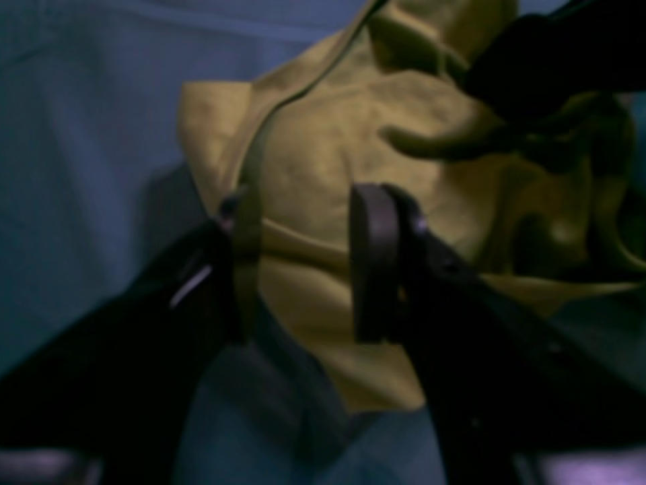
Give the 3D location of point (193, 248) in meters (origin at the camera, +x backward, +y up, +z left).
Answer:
(-0.088, -0.001, 0.031)

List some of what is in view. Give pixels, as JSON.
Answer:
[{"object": "t-shirt", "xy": [325, 135]}]

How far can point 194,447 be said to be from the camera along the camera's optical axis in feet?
0.693

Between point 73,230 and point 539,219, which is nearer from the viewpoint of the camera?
point 539,219

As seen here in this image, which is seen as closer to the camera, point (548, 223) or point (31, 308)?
point (548, 223)

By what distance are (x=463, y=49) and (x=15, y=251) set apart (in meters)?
0.314

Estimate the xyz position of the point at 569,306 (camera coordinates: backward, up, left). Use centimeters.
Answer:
(-19.3, -3.4, -13.0)

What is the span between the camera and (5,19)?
0.266m

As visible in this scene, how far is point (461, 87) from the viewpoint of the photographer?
210 millimetres

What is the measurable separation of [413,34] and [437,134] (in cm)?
6.5

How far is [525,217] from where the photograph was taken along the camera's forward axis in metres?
0.197

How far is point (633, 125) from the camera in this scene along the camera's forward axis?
19.5cm

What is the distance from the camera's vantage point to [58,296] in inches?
9.22

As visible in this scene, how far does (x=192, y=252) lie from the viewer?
8.7 centimetres

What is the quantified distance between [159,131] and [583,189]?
254 millimetres

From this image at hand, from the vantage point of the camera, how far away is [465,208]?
19.0 cm

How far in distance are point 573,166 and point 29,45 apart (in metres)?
0.368
